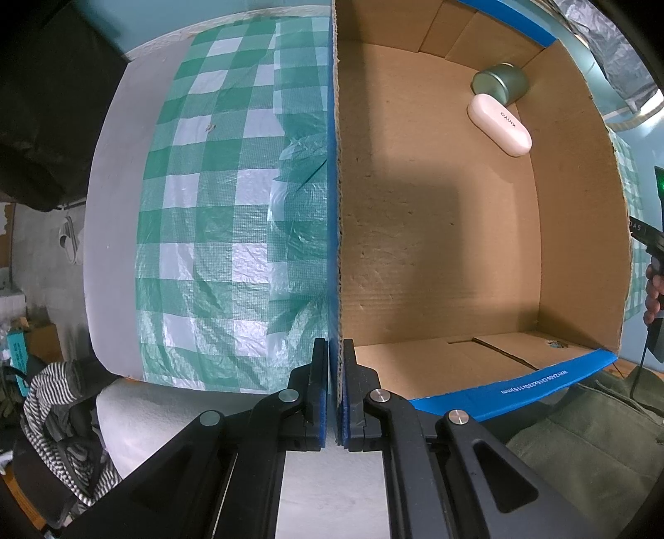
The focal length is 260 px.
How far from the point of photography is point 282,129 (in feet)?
0.583

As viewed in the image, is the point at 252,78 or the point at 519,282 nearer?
the point at 252,78

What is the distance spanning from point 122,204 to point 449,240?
296 millimetres

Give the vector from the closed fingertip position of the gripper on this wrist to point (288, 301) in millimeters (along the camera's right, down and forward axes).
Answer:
(-30, -19, 55)

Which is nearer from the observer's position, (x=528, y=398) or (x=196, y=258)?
(x=528, y=398)

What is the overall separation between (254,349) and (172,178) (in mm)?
161

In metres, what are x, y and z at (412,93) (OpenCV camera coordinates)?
(0.076, -0.171, 0.179)

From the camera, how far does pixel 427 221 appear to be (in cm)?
18.7

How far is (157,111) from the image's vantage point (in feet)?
0.552

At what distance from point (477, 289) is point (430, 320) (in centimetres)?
5.1

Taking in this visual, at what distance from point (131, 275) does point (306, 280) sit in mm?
161

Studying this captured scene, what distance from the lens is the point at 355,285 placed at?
7.37 inches

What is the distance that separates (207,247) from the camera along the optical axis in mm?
181

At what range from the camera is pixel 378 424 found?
6.9 centimetres

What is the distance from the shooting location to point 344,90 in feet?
0.577

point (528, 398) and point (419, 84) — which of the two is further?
point (419, 84)

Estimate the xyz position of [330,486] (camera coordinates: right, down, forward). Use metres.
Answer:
(0.001, 0.431, 0.399)

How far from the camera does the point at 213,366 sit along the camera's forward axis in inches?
7.31

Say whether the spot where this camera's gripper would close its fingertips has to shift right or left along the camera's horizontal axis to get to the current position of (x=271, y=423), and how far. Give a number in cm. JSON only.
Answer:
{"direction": "left", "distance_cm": 1.7}

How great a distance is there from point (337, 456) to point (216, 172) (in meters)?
0.453

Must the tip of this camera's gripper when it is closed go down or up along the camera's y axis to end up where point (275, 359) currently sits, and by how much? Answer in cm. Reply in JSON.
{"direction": "down", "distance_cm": 2.7}

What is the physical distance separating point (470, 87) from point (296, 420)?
0.315 metres

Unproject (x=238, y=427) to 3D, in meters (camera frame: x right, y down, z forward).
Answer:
(-0.029, 0.047, 0.067)

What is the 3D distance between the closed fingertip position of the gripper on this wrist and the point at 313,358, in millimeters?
27

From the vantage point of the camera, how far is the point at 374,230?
18.5 cm
